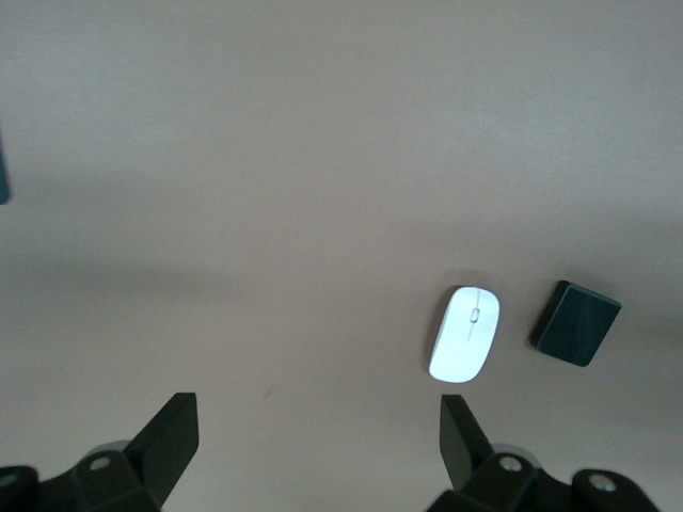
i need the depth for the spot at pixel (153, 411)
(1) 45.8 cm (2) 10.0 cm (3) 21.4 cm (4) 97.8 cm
1
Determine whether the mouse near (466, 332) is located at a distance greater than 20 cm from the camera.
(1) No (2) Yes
2
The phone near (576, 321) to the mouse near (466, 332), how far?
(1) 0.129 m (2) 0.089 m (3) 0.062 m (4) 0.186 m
1
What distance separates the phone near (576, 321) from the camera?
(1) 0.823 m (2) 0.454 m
2
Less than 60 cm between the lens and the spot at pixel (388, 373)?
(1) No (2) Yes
2
